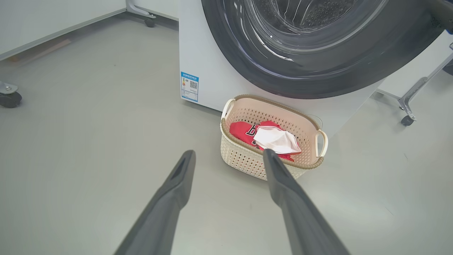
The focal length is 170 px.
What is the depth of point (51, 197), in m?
0.363
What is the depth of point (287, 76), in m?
0.445
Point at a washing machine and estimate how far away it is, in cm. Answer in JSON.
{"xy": [208, 70], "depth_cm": 53.4}
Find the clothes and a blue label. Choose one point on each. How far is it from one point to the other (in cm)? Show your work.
Clothes: at (240, 130), depth ≈ 54.0 cm
Blue label: at (189, 87), depth ≈ 59.6 cm
Difference in the image plane ≈ 22.9 cm
Depth difference = 59.6 - 54.0 = 5.6 cm
Straight-line distance = √(difference in the image plane² + depth difference²) = √(22.9² + 5.6²) = 23.6 cm
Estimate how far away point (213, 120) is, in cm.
63.5
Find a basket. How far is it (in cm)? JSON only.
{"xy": [248, 159], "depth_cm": 43.8}
